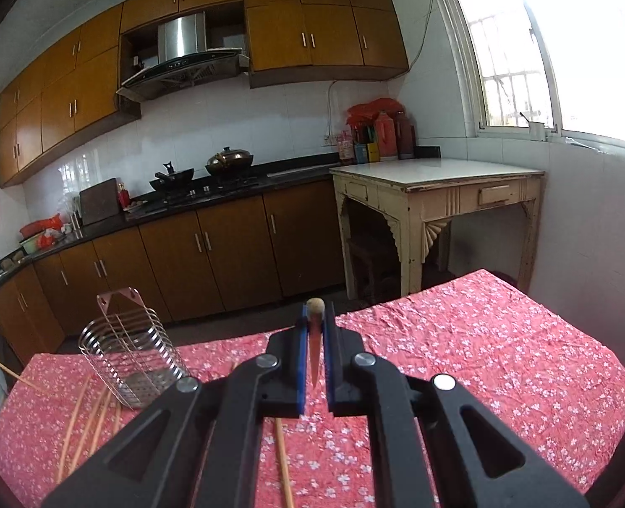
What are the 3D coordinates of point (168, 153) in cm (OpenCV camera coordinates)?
(-106.8, -73.7, 158.5)

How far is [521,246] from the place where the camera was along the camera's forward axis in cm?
100.5

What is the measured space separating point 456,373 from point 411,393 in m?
0.306

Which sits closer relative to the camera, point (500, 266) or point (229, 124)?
point (500, 266)

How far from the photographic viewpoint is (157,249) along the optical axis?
1281mm

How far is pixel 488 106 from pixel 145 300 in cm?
243.7

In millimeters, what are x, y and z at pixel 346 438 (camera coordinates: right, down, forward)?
(39, 211, 238)

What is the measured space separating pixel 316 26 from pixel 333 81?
1.727 ft

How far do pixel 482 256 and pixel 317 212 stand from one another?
103.0 cm

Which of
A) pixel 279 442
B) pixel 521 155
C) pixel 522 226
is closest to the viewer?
pixel 279 442

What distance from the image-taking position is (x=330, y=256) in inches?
61.42

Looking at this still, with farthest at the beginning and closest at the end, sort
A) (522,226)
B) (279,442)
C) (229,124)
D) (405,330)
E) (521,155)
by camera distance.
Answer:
(229,124), (522,226), (521,155), (405,330), (279,442)

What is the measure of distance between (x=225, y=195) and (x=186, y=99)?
96.9cm

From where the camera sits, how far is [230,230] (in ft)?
4.441

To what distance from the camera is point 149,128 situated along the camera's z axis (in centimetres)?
148.0

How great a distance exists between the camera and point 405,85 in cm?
154.3

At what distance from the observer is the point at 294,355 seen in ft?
0.277

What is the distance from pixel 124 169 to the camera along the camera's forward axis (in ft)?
5.006

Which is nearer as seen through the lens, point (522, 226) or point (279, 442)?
point (279, 442)

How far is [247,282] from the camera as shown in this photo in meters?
1.492

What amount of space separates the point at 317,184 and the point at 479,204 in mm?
876

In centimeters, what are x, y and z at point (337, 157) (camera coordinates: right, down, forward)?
(19.4, -74.3, 189.3)

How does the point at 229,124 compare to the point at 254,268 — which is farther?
the point at 229,124
